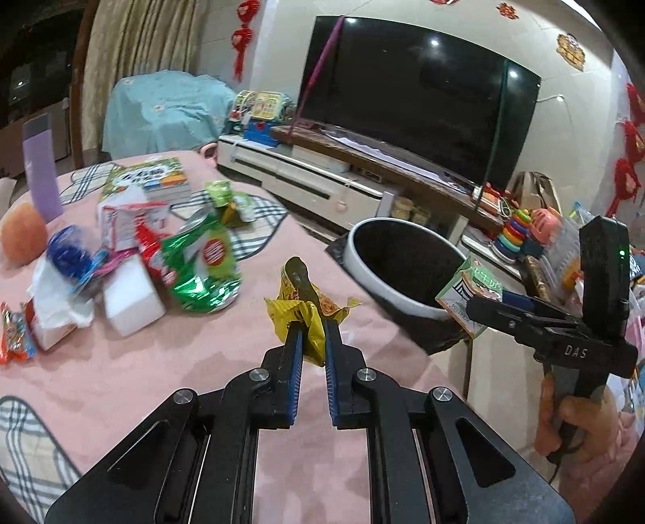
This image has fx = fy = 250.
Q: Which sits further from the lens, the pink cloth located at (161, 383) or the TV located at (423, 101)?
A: The TV lies farther out.
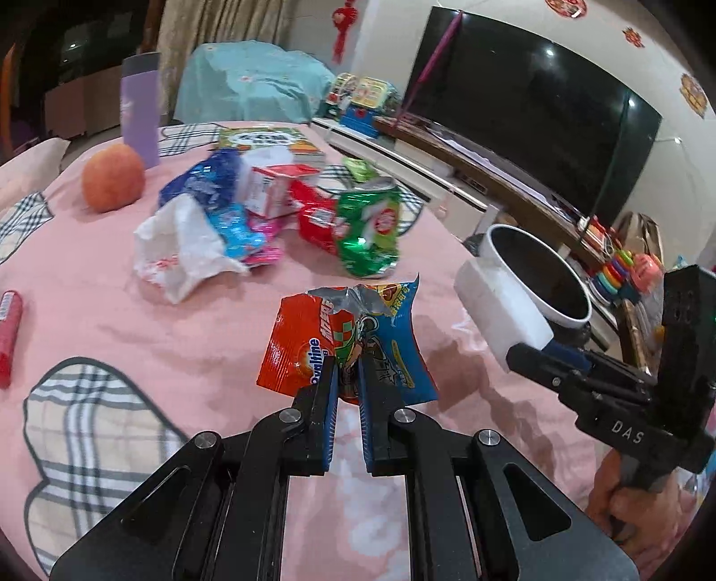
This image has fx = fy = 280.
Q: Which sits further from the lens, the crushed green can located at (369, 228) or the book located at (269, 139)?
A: The book lies farther out.
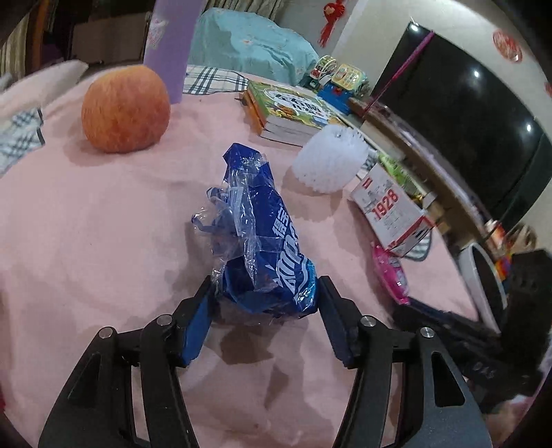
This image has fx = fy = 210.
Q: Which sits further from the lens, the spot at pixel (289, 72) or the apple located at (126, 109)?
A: The spot at pixel (289, 72) lies farther out.
